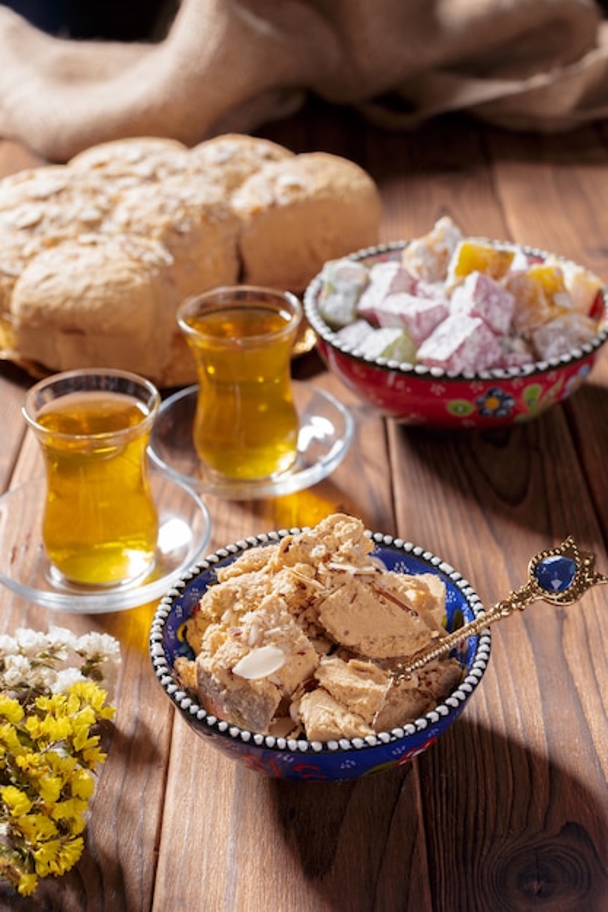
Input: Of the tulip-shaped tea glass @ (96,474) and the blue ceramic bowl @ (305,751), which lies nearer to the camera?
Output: The blue ceramic bowl
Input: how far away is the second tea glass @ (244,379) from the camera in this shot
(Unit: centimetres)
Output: 85.2cm
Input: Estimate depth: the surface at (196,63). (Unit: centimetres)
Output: 117.3cm
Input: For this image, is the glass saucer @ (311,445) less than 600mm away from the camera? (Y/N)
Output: N
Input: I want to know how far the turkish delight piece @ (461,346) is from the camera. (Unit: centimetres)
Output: 85.4cm
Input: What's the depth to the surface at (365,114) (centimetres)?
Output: 127.0cm
